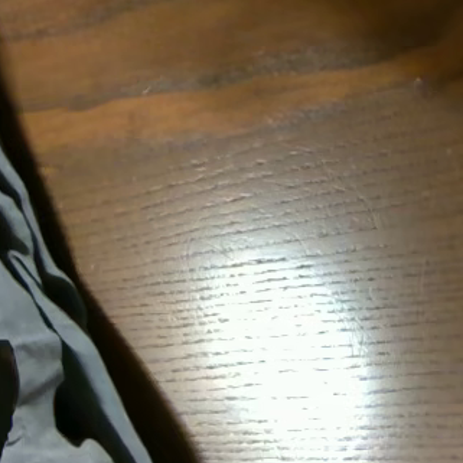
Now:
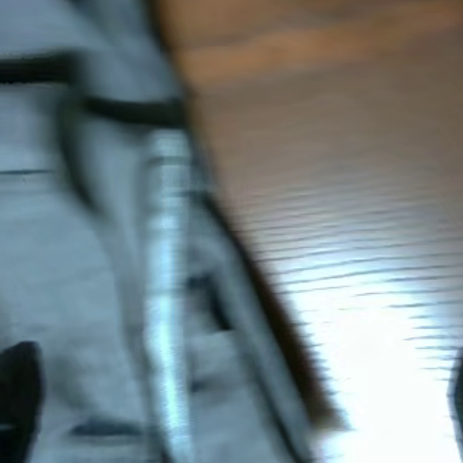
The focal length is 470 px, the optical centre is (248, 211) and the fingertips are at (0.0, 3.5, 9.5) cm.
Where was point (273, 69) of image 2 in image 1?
[135, 136]
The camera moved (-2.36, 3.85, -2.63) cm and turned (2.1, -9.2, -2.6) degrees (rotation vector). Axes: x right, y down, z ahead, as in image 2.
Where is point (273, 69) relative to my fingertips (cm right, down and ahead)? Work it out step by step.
Match in image 1: (135, 136)
Lens distortion: small
Without the rotation = (135, 136) rotated by (-2.1, 9.2, 2.6) degrees = (216, 152)
Parallax in y = 152 - 69 = 83 px
Pixels from centre = 152 - 211 = -59 px
Depth = (focal length × move down - pixels from centre × move ahead) / parallax = (470 × 3.85 - (-59) × (-2.63)) / 83 = (1809.5 - 155.17) / 83 = 1654.33 / 83 = 19.9 cm
Right of the camera = (x - centre x) × depth / focal length = (273 - 248) × 19.9 / 470 = 1.1 cm
Down from the camera = (y - centre y) × depth / focal length = (69 - 211) × 19.9 / 470 = -6.0 cm
Offset = (right, down, depth) - fingertips = (1.1, -6.0, 19.9) - (0.0, 3.5, 9.5) = (1.1, -9.5, 10.4) cm
Between the fingers? no
